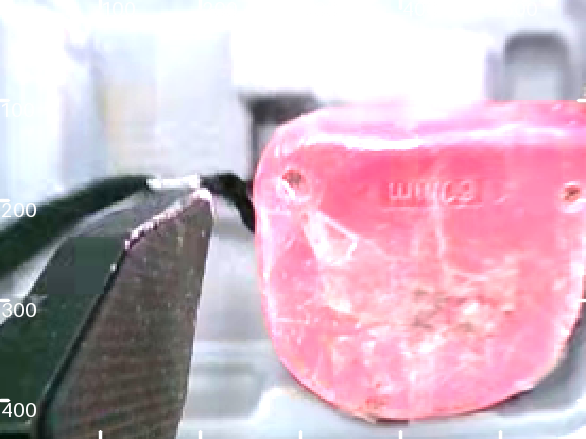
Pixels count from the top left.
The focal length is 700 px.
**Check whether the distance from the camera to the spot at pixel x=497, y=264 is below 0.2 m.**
yes

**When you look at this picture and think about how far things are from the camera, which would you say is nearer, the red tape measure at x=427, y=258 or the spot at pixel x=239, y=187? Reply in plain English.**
In the comparison between the red tape measure at x=427, y=258 and the spot at pixel x=239, y=187, the closer to the camera is the red tape measure at x=427, y=258.

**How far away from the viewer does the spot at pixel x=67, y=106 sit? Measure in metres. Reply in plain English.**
The estimated depth of the spot at pixel x=67, y=106 from the camera is 0.132 m.

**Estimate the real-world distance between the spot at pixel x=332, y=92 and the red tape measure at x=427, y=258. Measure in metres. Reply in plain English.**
The distance separating the spot at pixel x=332, y=92 and the red tape measure at x=427, y=258 is roughly 0.036 m.

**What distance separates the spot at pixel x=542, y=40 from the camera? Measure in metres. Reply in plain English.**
From the viewpoint of this photo, the spot at pixel x=542, y=40 is 0.126 m away.

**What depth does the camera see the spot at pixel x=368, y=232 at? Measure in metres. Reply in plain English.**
The z-distance from the camera to the spot at pixel x=368, y=232 is 0.113 m.

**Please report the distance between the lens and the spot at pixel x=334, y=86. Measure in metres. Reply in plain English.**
From the lens, the spot at pixel x=334, y=86 is about 0.126 m away.

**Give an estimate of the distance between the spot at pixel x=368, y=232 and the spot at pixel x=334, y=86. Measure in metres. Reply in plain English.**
The distance of the spot at pixel x=368, y=232 from the spot at pixel x=334, y=86 is about 0.030 m.

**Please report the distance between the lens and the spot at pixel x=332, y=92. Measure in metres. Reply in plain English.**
The spot at pixel x=332, y=92 has a depth from the camera of 0.127 m.

